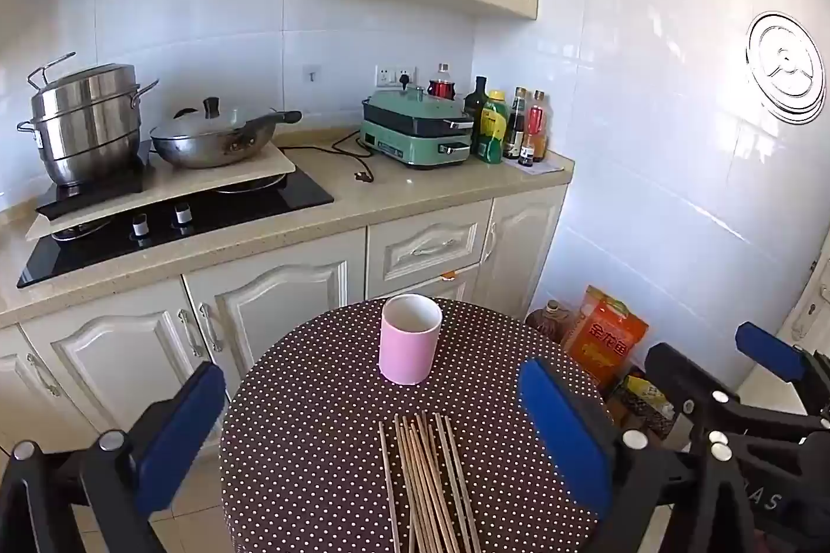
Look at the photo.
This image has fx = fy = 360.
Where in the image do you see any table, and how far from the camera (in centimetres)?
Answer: <309, 455>, 40 centimeters
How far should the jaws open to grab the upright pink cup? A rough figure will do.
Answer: The span of the upright pink cup from edge to edge is 8 centimeters.
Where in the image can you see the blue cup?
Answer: I can't tell, because I don't see any blue cup.
